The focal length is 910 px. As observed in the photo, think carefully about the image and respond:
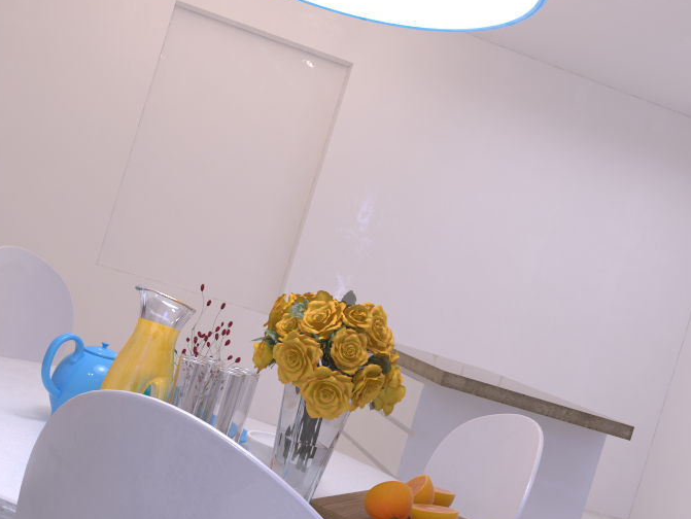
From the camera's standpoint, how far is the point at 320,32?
20.0 ft

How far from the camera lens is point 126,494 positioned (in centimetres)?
74

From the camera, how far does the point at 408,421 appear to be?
289 cm

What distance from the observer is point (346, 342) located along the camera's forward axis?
130cm

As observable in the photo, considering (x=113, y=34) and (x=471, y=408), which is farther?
(x=113, y=34)

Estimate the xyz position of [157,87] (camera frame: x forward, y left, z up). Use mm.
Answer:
(5979, 1242, 1136)

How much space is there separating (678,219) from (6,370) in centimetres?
590

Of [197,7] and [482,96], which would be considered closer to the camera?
[197,7]

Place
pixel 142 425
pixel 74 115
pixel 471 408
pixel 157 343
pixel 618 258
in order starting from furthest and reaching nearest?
pixel 618 258 > pixel 74 115 > pixel 471 408 > pixel 157 343 > pixel 142 425

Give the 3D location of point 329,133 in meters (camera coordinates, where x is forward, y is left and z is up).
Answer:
(6.25, 0.11, 0.86)

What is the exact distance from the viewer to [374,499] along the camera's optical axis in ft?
4.45

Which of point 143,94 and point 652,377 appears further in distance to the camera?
point 652,377

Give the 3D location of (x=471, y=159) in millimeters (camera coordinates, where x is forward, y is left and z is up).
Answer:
(6389, -862, 690)

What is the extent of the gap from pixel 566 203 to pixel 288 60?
7.20 ft

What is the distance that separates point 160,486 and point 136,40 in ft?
17.9

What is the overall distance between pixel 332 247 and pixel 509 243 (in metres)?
1.27

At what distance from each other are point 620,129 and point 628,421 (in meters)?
2.11

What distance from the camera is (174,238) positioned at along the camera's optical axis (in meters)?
6.04

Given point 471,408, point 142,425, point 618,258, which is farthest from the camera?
point 618,258

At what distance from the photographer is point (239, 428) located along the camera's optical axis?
54.2 inches

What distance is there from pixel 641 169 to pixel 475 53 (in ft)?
4.87

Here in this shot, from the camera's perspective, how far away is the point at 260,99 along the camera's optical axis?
6150 millimetres

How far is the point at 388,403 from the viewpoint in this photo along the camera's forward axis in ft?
4.65
